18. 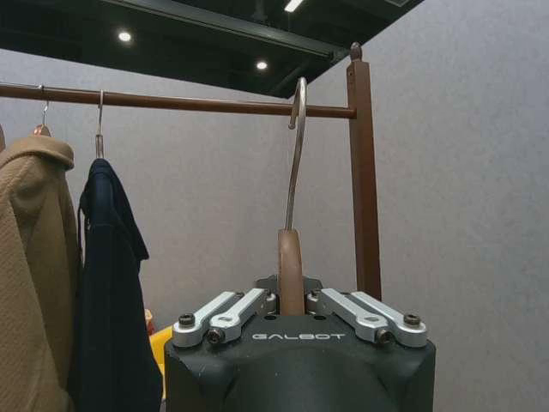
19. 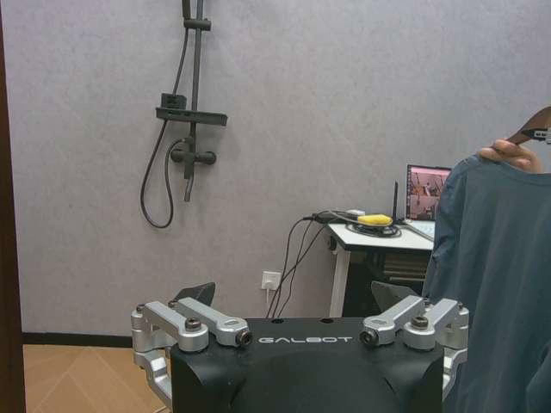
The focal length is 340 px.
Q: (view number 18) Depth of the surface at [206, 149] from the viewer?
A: approx. 4.3 feet
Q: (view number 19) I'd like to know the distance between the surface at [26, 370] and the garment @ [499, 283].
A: approx. 5.7 feet
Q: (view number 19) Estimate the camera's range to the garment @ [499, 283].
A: approx. 2.0 feet
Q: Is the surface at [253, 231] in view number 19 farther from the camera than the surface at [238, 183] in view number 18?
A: yes
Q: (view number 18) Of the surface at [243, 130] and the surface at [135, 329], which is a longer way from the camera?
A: the surface at [243, 130]
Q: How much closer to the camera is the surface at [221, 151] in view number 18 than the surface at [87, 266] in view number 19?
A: 0.7 feet
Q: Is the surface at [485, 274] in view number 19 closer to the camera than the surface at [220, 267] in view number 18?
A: yes
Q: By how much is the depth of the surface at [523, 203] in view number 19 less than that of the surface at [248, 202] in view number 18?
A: 2.5 feet
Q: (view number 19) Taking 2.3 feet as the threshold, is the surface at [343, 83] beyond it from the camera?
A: yes
